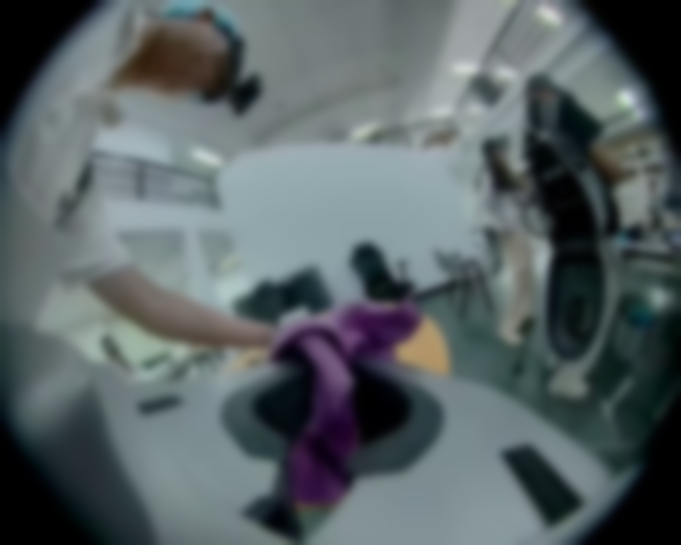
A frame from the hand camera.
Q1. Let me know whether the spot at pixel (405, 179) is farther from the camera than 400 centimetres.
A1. no

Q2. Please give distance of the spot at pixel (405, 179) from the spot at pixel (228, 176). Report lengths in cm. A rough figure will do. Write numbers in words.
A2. three hundred eighteen centimetres

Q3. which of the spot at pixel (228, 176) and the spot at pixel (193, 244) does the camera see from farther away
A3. the spot at pixel (228, 176)

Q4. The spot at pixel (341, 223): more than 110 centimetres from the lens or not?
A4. yes

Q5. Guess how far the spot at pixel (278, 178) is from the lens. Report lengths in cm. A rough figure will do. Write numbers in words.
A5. two hundred thirty-three centimetres

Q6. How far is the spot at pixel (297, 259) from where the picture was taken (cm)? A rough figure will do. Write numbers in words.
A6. two hundred forty-nine centimetres

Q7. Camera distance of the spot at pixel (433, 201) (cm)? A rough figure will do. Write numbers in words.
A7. two hundred eight centimetres

